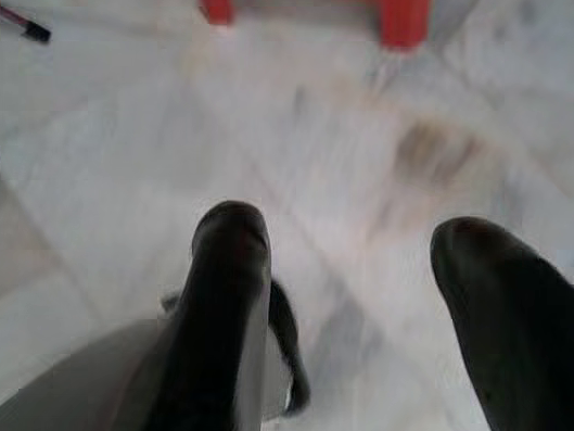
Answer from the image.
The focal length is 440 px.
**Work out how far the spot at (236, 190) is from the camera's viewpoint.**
Approximately 25.8 inches.

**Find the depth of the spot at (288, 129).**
Approximately 25.8 inches.

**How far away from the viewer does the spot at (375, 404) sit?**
It's roughly 23.8 inches from the lens.

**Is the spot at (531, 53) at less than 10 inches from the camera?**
No.

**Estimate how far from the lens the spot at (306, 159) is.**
Close to 25.6 inches.

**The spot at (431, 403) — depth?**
I'd say 23.5 inches.

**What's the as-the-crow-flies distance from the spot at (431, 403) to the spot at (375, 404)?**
It's about 3.0 inches.

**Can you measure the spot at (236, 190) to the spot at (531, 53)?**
It comes to 18.6 inches.

